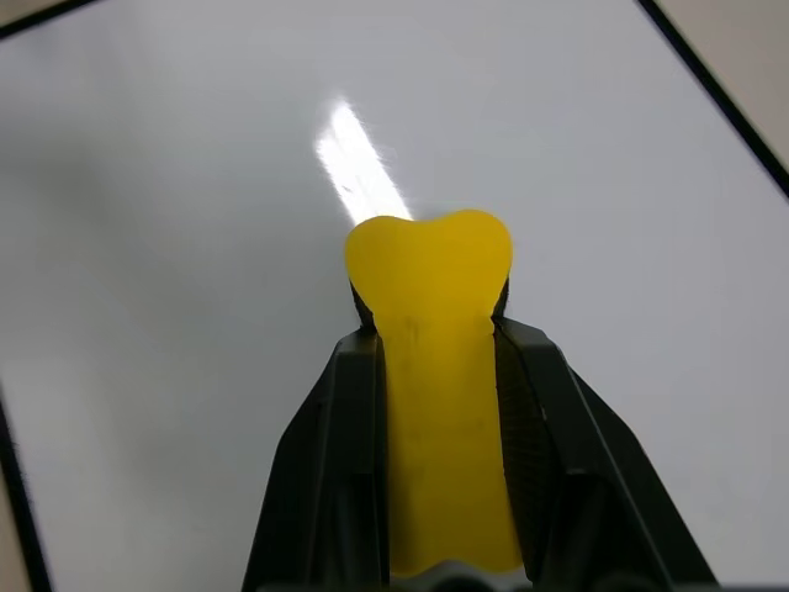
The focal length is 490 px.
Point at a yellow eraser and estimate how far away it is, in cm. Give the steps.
Position in the image: (432, 371)
Edge pixels: (427, 221), (440, 562)
Apparent span = sqrt((440 - 427)**2 + (562 - 221)**2) = 341 px
Real span ~ 6.1 cm
Distance from the camera = focal length * real span / apparent span = 490 * 6.1 / 341 = 8.8 cm
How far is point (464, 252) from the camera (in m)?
0.10
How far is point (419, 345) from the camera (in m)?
0.09
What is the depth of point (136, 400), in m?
0.11
